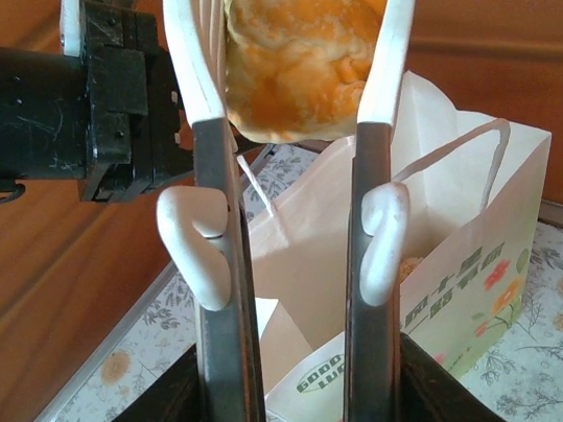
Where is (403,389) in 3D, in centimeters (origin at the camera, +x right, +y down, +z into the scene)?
(2.4, 3.5, 7.8)

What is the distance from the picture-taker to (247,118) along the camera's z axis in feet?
0.39

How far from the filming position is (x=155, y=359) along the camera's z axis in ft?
1.78

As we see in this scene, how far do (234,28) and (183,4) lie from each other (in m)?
0.02

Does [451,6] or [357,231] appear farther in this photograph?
[451,6]

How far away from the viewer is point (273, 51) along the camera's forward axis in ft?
0.37

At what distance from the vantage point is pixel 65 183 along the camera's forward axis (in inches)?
20.74

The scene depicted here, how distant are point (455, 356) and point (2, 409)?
603mm

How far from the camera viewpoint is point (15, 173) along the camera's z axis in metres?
0.17

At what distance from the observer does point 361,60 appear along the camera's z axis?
11.2cm

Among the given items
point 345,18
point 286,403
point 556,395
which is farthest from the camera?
point 556,395

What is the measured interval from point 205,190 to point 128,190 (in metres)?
0.14

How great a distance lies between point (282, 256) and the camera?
0.30 meters

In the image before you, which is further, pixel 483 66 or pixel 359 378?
pixel 483 66

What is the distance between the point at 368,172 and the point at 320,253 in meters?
0.23

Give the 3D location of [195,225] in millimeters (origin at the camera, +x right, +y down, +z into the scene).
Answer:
(-15, 3, 73)

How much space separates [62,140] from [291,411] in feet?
0.58

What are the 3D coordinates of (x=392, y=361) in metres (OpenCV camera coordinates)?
(0.021, 0.028, 0.075)

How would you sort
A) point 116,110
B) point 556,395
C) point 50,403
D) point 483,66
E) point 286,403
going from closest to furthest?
point 116,110, point 286,403, point 556,395, point 483,66, point 50,403

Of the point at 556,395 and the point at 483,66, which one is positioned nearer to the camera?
the point at 556,395

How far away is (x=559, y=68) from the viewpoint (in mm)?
363

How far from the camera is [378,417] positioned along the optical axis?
73mm

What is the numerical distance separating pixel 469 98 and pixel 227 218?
0.45 metres
